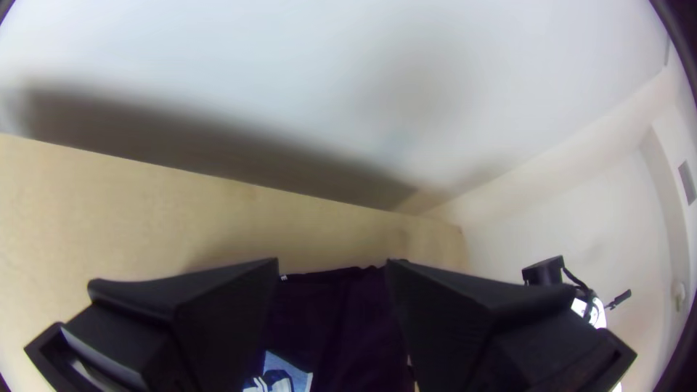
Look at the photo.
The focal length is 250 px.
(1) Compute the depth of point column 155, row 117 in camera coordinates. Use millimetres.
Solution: 385
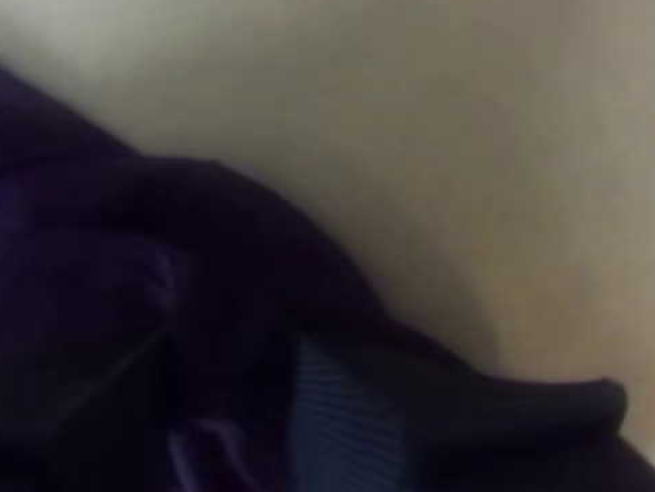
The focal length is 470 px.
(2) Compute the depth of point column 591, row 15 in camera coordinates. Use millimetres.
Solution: 106
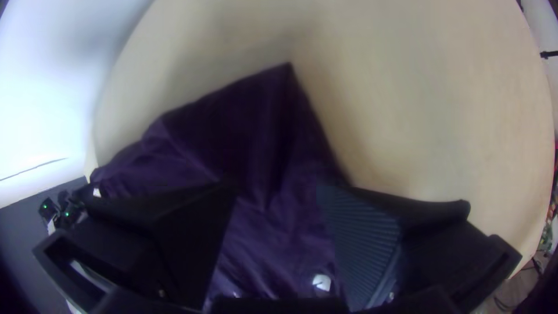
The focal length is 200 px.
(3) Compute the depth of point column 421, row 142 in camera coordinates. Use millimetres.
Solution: 143
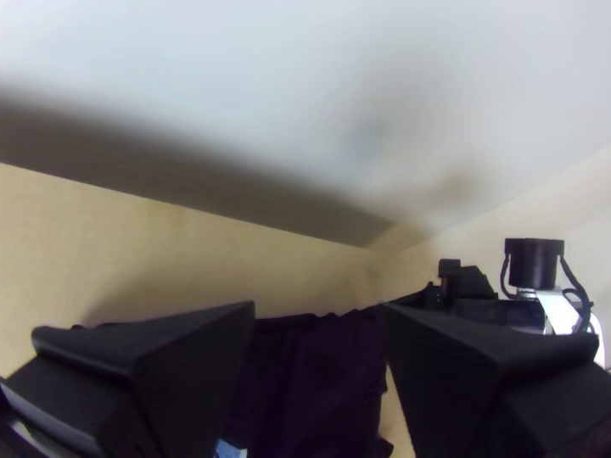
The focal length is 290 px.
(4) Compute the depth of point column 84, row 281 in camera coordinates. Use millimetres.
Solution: 186
